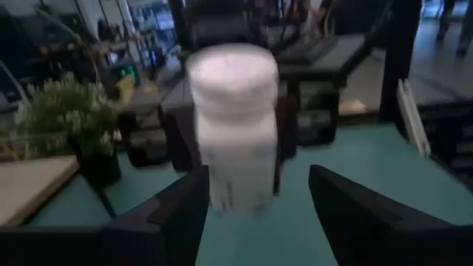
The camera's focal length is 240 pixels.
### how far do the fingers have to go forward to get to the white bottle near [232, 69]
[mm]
15

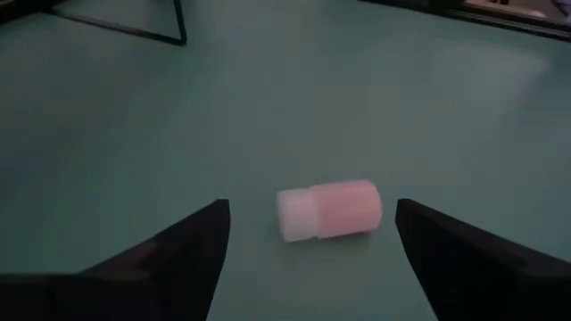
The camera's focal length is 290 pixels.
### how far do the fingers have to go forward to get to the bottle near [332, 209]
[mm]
58

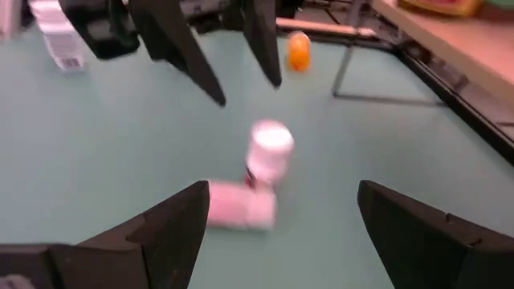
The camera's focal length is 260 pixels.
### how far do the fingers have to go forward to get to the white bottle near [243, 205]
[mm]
85

